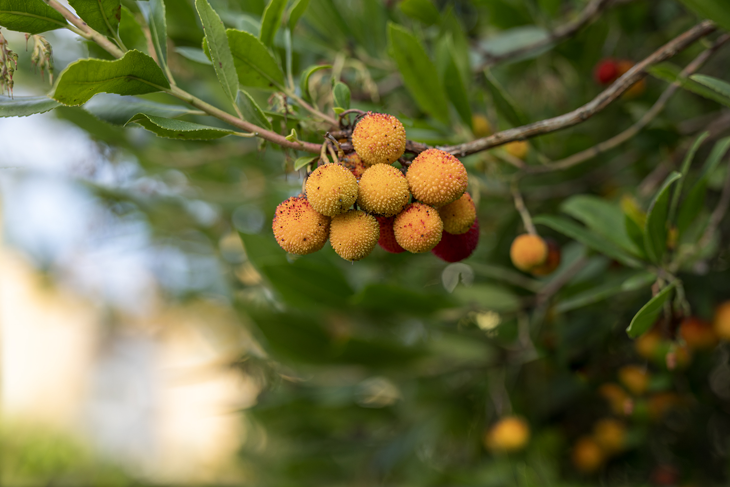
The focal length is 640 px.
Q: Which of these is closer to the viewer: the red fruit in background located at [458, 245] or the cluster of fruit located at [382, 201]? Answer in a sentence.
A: Pretty sure it's the cluster of fruit.
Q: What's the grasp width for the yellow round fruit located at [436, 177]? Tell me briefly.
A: About 1.8cm, judging by the image.
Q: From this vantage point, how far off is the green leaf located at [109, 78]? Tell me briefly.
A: 19.3cm or so.
